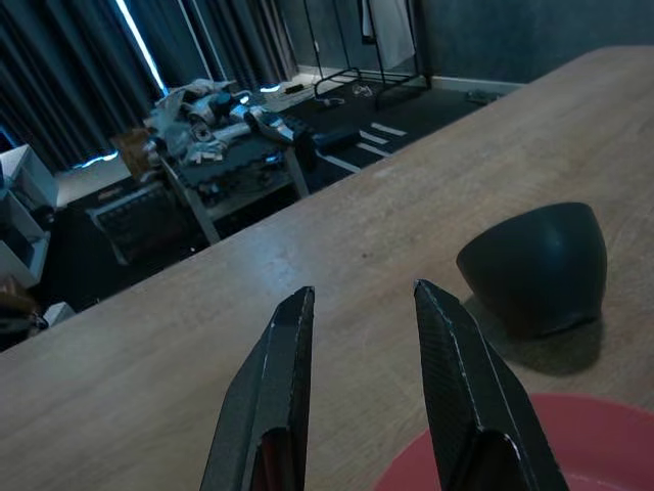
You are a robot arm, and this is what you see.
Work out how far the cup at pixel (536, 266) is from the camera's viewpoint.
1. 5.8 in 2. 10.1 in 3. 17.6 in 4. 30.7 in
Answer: 2. 10.1 in
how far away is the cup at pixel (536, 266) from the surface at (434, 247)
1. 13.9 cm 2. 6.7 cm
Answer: 1. 13.9 cm
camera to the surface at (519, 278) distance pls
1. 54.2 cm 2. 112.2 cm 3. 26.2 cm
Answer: 3. 26.2 cm
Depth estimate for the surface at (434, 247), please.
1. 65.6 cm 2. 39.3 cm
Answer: 2. 39.3 cm
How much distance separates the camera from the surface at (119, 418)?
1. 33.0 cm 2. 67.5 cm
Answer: 1. 33.0 cm
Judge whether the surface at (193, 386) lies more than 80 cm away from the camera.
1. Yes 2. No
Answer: 2. No
